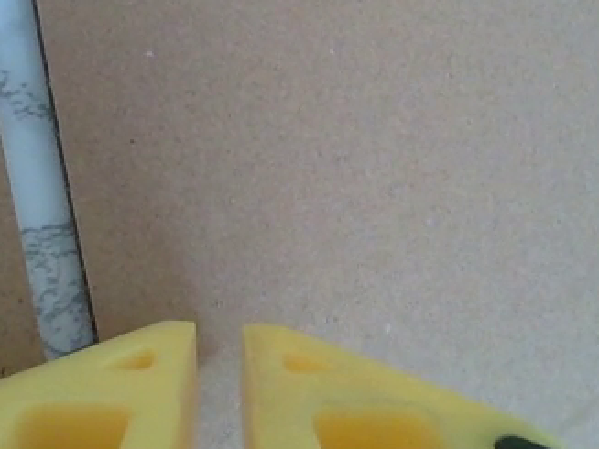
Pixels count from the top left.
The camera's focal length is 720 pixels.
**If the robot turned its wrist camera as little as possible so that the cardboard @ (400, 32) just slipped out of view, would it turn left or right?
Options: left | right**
left

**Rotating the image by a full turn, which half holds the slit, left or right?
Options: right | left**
left

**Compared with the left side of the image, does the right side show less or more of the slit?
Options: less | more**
less

